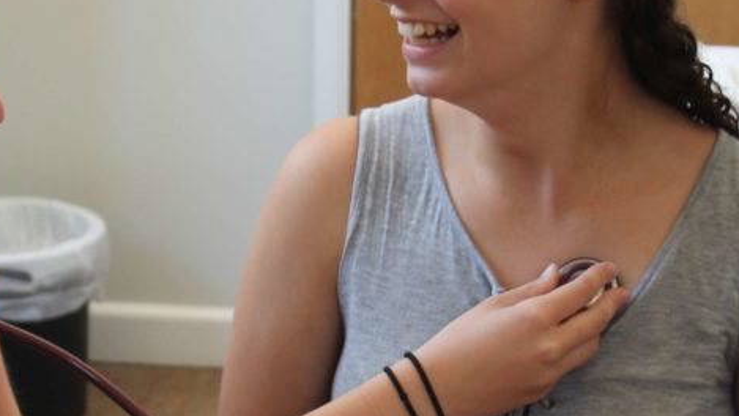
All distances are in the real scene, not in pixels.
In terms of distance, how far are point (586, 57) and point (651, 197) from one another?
0.37 feet

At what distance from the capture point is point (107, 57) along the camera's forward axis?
325cm

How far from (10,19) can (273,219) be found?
2022 mm

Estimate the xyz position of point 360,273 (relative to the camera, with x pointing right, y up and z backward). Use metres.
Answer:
(-0.01, -0.05, -1.32)

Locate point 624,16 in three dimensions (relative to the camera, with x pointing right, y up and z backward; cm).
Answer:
(19, 14, -133)

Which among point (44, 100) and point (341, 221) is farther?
point (44, 100)

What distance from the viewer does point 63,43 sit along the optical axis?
128 inches

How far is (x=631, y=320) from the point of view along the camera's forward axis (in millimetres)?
1264

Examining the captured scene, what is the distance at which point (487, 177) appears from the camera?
1.34 m

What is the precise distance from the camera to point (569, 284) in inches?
48.2

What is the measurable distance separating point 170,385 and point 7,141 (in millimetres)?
557

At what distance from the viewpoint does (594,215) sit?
51.4 inches

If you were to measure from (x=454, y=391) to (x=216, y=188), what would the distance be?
2.18m

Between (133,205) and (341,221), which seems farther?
(133,205)

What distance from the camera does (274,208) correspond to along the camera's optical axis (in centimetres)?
134

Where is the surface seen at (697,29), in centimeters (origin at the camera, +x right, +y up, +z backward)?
(57, 31, -312)

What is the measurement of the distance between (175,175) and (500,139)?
6.67ft

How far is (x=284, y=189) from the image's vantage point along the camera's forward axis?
1347 mm

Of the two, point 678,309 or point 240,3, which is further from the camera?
point 240,3

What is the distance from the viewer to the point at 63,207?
10.6 ft

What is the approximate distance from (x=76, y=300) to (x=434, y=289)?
72.0 inches
